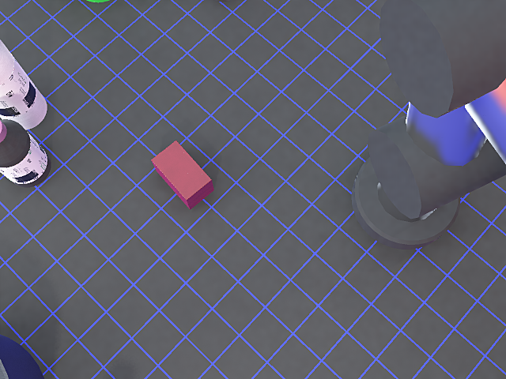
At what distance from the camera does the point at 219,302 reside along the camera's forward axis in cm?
72.6

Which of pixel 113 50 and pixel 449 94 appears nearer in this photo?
pixel 449 94

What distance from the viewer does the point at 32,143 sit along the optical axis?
72.1 centimetres

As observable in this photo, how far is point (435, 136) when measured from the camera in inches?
20.78

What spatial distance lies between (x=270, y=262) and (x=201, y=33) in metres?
0.340

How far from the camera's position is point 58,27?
84.8cm

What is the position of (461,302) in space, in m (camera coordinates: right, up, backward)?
(0.252, -0.136, -0.724)

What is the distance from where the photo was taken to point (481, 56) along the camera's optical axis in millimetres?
415

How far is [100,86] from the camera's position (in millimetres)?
818

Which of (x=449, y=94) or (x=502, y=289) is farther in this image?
(x=502, y=289)

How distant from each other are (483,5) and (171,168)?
1.396 ft

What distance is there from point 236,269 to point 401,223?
20.8cm

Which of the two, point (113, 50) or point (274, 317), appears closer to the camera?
point (274, 317)

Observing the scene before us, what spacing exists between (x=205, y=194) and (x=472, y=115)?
37.0cm

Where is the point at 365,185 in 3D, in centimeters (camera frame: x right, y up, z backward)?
(13.8, 0.5, -73.5)

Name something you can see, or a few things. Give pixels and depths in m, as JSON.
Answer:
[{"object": "block", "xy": [183, 174], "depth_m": 0.733}]

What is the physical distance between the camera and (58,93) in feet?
2.675

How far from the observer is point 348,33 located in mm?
841
